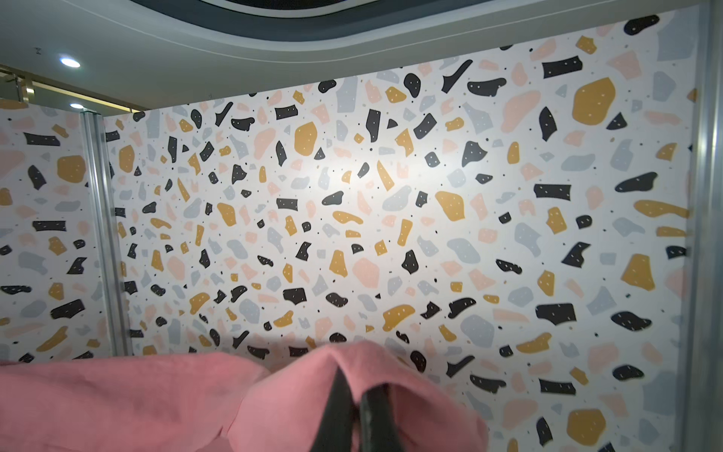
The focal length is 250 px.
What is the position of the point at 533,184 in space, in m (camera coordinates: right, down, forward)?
(0.294, -0.060, 0.421)

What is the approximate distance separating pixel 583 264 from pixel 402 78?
423mm

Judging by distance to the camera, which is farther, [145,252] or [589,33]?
[145,252]

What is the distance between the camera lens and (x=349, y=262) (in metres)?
0.523

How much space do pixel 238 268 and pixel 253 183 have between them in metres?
0.193

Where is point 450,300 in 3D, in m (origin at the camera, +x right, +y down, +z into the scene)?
(0.178, 0.136, 0.476)

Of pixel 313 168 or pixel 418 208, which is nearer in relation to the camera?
pixel 418 208

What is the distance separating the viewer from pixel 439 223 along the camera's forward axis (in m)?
0.470

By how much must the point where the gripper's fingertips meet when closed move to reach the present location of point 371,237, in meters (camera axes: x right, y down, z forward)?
(0.031, -0.023, 0.412)

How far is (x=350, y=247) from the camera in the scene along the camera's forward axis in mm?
520

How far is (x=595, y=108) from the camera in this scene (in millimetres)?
388

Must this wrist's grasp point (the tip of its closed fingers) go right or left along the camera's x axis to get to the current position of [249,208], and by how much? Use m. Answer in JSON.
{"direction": "left", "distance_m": 0.238}

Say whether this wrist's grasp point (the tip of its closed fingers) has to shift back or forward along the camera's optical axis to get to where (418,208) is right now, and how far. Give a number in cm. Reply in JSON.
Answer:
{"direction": "forward", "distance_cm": 38.2}

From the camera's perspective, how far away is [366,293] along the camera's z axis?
1.704ft

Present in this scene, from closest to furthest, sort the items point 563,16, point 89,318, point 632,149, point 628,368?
1. point 563,16
2. point 632,149
3. point 628,368
4. point 89,318

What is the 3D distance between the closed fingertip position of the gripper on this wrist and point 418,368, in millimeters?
482

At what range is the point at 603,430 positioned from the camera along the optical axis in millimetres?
422

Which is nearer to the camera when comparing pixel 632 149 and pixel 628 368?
pixel 632 149

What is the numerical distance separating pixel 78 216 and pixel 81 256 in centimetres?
9.5

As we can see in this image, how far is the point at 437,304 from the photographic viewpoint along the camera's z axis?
19.04 inches

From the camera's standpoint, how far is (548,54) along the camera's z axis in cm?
39.9

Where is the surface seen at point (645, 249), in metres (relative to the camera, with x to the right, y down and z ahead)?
(0.441, 0.037, 0.385)

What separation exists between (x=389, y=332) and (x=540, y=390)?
0.898 feet

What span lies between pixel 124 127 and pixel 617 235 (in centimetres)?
105.0

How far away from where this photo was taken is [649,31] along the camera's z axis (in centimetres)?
36.1

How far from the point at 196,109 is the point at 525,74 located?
66.0 cm

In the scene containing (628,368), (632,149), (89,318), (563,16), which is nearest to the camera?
(563,16)
